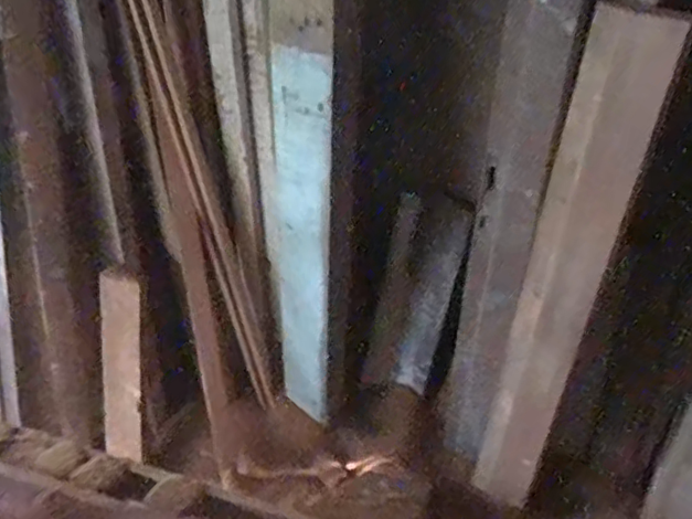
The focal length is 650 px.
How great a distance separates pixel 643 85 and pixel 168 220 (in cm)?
78.9

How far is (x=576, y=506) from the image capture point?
4.040ft

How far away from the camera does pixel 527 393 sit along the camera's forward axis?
116.4 cm

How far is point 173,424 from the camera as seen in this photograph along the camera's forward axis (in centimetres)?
132.3

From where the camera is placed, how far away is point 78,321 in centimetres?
122.3

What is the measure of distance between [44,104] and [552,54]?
30.68 inches

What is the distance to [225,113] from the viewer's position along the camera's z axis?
1056mm

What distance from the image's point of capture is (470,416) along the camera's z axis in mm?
1265

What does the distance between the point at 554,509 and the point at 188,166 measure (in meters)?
0.939

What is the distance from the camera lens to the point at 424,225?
48.74 inches

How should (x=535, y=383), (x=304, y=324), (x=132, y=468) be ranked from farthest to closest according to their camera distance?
(x=304, y=324) > (x=535, y=383) > (x=132, y=468)

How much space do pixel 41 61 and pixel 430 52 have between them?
0.597m

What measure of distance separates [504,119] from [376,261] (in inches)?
19.36

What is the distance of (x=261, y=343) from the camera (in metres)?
1.317

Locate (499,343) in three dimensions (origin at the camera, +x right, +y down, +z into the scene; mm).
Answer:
(277, 152, 1160)

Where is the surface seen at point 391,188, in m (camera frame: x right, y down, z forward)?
(0.086, -0.135, 1.227)

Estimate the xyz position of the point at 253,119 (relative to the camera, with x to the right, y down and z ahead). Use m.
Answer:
(-0.148, -0.224, 1.053)

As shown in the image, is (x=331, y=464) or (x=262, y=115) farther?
(x=331, y=464)

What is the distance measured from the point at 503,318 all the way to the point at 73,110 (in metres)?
0.787

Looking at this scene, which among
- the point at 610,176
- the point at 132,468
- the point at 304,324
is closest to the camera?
the point at 132,468

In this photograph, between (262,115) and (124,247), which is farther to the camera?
(124,247)

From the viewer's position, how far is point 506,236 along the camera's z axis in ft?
3.436

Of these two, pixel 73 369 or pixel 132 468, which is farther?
pixel 73 369
